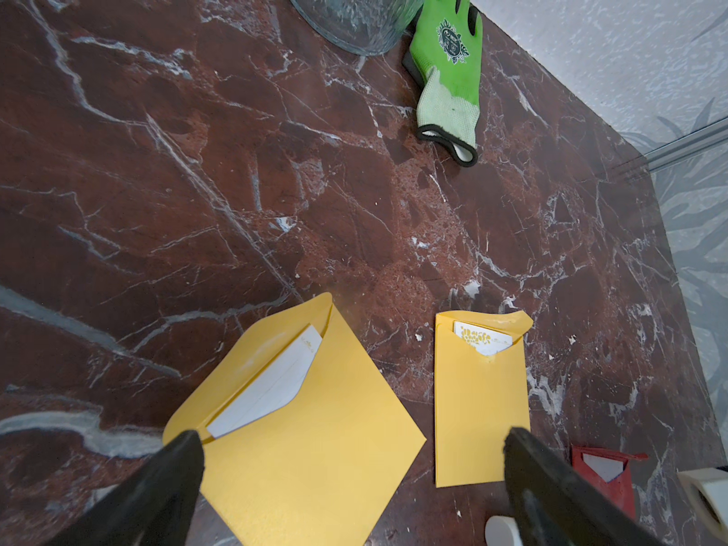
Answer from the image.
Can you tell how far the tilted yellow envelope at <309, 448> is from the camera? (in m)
The depth of the tilted yellow envelope at <309, 448> is 0.170 m.

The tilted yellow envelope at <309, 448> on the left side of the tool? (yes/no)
Yes

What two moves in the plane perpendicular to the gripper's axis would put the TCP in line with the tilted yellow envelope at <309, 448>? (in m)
The alignment correction needed for the tilted yellow envelope at <309, 448> in the gripper's own frame is 0.024 m left and 0.070 m down.

